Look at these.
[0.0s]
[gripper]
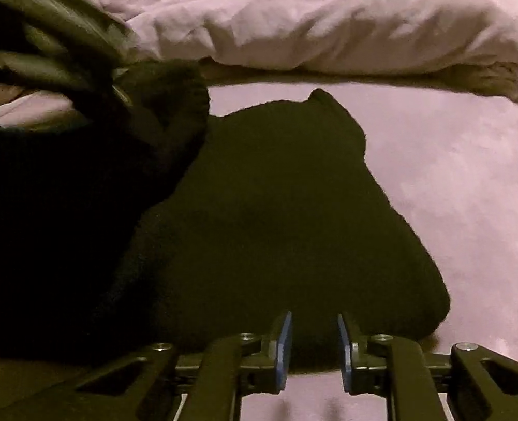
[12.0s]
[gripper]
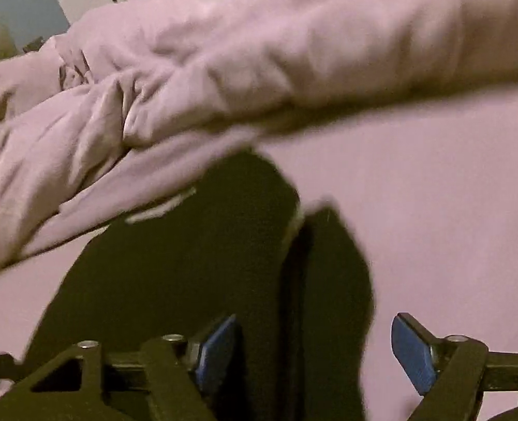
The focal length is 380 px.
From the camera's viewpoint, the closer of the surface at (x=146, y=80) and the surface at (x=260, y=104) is the surface at (x=260, y=104).
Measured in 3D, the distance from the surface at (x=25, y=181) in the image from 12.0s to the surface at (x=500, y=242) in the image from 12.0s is 590 millimeters.
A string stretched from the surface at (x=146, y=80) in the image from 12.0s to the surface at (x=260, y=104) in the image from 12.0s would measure 190 millimeters.
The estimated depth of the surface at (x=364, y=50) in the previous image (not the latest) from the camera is 509 millimeters.
